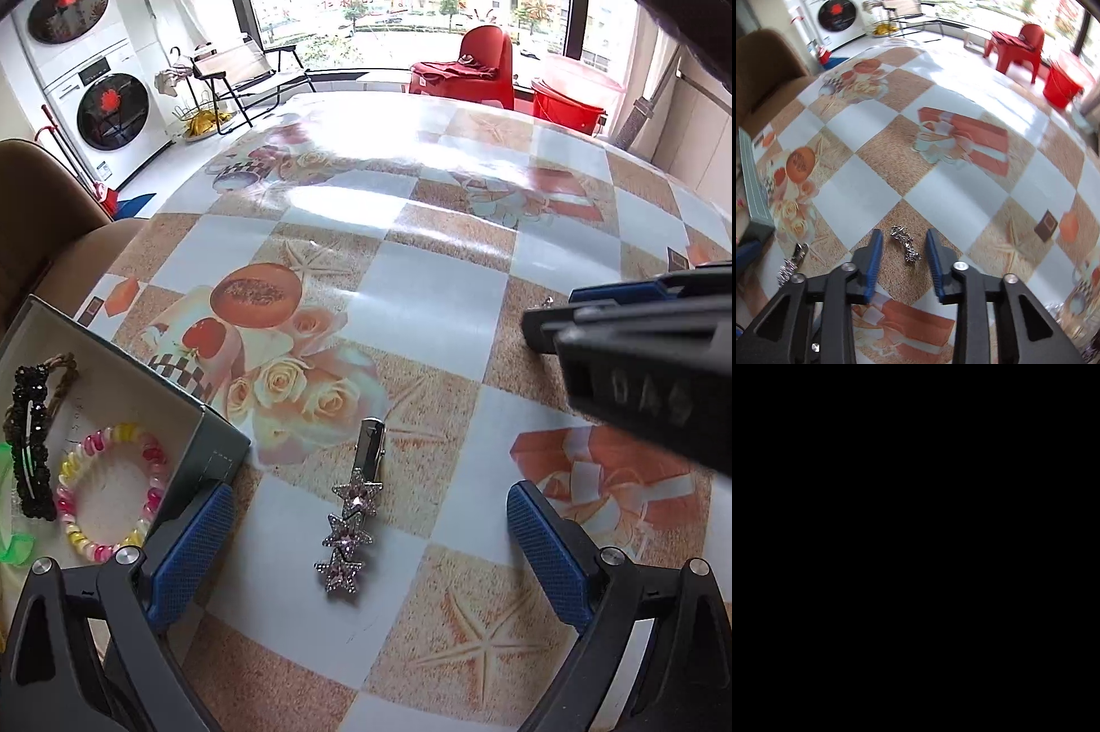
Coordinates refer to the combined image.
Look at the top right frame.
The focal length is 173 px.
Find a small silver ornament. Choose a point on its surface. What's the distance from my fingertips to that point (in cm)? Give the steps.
Where the fingertips would meet: pixel (905, 238), depth ≈ 12.9 cm
Small silver ornament: pixel (905, 245), depth ≈ 12.7 cm
Forward = object depth − fingertip depth = 12.7 − 12.9 = -0.2 cm
Right of the fingertips ≈ 0.0 cm
Down from the fingertips ≈ 0.5 cm
Distance = √(forward² + right² + down²) = √((-0.2)² + 0.0² + 0.5²) = 0.5 cm
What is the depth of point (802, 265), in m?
0.130
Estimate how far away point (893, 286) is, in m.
0.118
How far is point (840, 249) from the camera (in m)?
0.132
